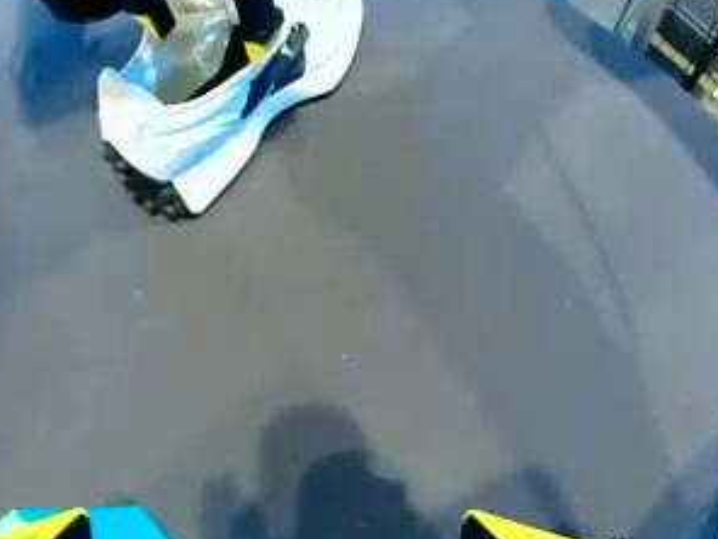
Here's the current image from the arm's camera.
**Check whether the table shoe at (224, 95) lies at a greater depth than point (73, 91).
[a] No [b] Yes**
a

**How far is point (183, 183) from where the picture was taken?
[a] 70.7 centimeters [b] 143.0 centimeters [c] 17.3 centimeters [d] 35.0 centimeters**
d

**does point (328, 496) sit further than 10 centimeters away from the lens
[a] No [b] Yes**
b

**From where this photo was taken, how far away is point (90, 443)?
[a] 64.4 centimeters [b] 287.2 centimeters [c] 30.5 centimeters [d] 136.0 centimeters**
c

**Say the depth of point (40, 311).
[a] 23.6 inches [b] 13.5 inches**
b

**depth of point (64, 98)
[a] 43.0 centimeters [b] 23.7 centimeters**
a

